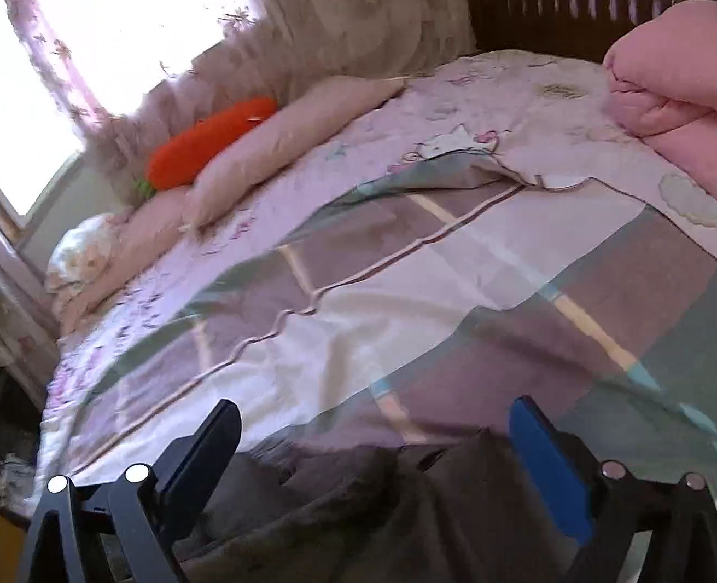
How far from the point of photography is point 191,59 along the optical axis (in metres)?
0.840

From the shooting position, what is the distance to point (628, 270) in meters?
0.253

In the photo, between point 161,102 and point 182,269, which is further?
point 161,102

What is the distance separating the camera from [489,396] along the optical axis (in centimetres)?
24.1

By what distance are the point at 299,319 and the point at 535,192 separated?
341 mm

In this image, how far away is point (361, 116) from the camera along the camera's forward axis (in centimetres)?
83.0

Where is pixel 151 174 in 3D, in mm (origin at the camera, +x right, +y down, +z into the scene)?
(-712, -406, 946)

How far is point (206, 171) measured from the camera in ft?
2.754

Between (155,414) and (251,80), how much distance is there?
1072 millimetres

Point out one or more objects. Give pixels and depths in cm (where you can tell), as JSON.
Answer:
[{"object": "striped bedspread", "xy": [437, 301], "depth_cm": 33.1}, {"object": "dark padded jacket", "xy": [383, 542]}]

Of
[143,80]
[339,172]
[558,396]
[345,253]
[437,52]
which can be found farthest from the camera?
[437,52]

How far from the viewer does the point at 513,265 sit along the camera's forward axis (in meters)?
0.324

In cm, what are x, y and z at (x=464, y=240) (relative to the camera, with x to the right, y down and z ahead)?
(12.3, -6.1, 37.9)

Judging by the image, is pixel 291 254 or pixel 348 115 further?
pixel 348 115

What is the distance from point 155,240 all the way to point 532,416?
1.001 m

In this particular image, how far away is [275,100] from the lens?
1.028 meters

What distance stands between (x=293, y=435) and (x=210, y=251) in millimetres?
518

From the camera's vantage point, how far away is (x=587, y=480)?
0.188ft
